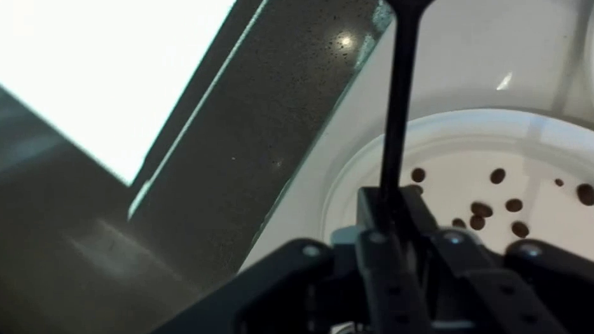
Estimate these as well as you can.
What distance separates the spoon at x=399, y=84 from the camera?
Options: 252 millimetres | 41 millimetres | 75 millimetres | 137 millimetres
137 millimetres
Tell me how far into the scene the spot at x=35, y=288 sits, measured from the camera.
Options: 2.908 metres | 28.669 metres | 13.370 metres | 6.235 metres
2.908 metres
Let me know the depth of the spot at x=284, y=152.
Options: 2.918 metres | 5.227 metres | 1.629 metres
1.629 metres
